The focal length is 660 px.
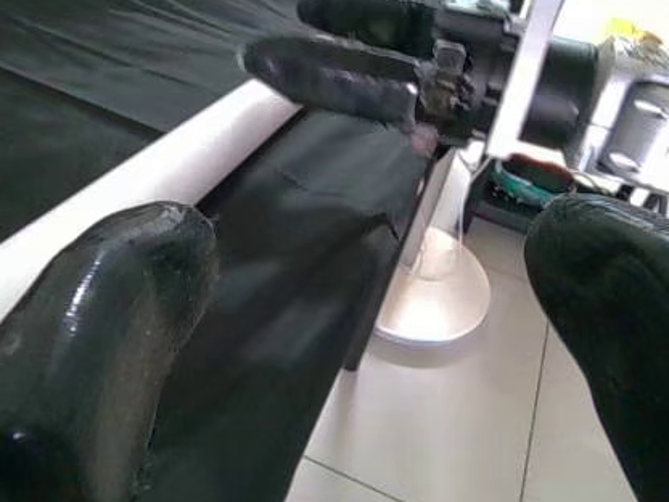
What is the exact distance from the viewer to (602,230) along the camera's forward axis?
0.081 m

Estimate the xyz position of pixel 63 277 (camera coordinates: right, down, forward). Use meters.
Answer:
(-0.030, 0.003, 0.071)

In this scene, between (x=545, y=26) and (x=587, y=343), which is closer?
(x=587, y=343)

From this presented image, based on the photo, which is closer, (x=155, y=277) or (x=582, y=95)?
(x=155, y=277)

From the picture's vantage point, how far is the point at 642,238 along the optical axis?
0.250 ft

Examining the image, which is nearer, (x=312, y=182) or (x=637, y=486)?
(x=637, y=486)

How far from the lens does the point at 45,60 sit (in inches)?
13.29

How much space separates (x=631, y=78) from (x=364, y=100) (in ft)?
0.326

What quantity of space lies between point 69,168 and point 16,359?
0.723 feet

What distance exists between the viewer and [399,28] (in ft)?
0.996

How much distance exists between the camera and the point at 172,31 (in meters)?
0.401

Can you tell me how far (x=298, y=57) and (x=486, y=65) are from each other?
0.244ft

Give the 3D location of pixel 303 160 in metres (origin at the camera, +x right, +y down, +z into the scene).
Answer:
(-0.015, -0.045, 0.316)

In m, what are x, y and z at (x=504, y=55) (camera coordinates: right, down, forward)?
(0.065, -0.074, 0.243)

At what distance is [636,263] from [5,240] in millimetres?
204

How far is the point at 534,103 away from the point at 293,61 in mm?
97

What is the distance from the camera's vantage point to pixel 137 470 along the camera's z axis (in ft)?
0.250

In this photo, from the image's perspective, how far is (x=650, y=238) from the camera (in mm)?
76

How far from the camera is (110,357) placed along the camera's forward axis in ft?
0.218

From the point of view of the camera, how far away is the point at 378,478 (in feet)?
3.279

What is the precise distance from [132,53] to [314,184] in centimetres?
14.6
